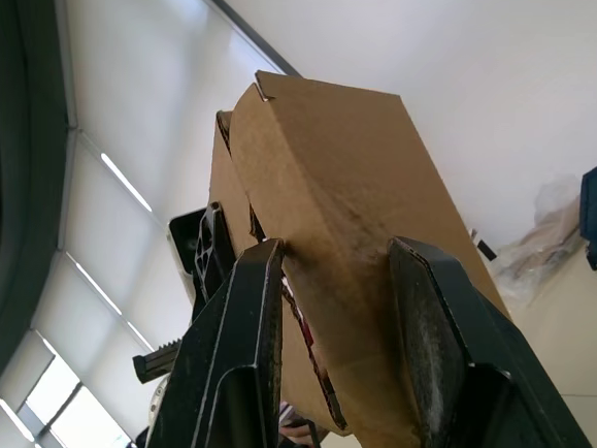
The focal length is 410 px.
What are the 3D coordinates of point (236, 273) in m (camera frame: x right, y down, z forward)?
(-0.012, 0.009, 0.077)

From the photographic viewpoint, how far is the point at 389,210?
0.361ft

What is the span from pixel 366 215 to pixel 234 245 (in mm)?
71

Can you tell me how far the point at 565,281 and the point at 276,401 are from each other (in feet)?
1.81

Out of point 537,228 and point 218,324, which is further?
point 537,228

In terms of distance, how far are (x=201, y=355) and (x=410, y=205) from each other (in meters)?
0.08

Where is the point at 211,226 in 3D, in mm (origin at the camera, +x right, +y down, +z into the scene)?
(-35, 1, 165)

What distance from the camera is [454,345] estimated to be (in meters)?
0.06

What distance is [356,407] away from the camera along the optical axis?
9.1 cm

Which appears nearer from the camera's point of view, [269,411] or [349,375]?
[269,411]

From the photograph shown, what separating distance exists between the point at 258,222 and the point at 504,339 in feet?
0.25

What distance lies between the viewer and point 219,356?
6.2cm

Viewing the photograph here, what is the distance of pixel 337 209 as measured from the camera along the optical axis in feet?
0.33

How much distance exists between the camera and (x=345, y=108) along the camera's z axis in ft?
0.40

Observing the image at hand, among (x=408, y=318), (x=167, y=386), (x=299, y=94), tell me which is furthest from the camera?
(x=299, y=94)

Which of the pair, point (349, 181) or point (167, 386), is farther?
point (349, 181)

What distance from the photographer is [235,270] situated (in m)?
0.08

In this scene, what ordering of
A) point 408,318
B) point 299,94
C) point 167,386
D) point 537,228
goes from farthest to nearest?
point 537,228 → point 299,94 → point 408,318 → point 167,386

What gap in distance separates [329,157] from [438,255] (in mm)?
43

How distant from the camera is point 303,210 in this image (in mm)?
101

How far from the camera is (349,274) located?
9.4cm

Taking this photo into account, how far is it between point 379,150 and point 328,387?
6.9 centimetres

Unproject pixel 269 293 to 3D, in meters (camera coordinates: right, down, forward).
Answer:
(-0.005, 0.013, 0.073)
